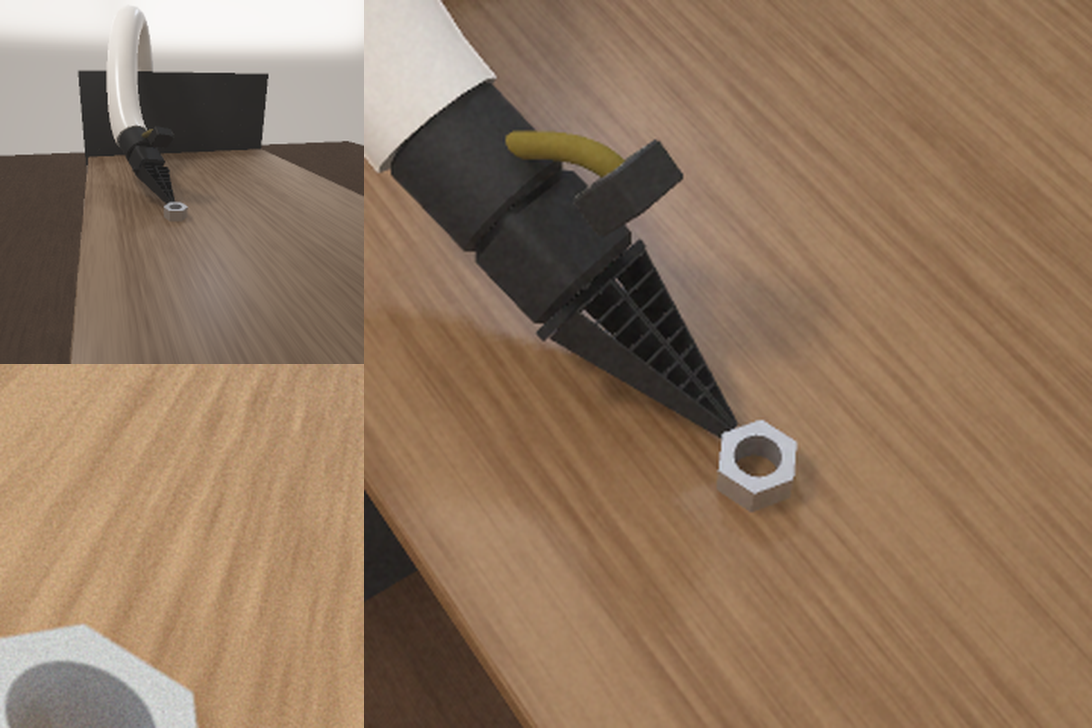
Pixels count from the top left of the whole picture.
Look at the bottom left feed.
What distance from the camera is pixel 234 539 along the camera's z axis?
0.231 meters

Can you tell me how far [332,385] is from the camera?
1.121ft

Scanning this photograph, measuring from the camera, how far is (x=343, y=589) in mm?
230

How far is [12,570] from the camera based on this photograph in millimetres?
190

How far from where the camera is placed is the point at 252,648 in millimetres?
197

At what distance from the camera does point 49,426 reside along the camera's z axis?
24.7 centimetres

